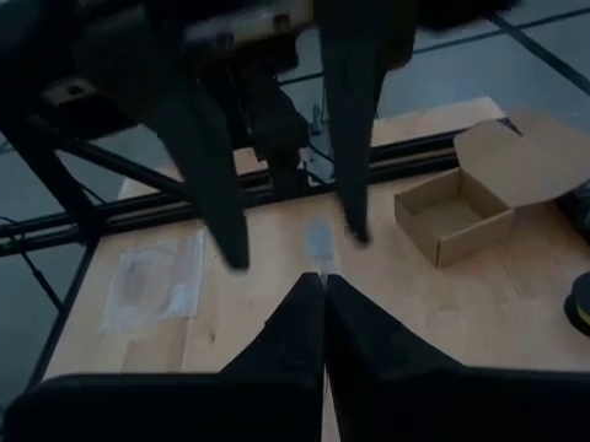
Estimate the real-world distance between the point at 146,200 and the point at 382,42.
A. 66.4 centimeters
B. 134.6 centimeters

A.

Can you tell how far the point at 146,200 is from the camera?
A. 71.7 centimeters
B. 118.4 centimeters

A.

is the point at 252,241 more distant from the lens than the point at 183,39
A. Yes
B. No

A.

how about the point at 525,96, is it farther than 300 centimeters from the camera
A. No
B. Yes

A.

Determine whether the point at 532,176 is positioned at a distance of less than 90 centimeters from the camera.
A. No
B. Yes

B.

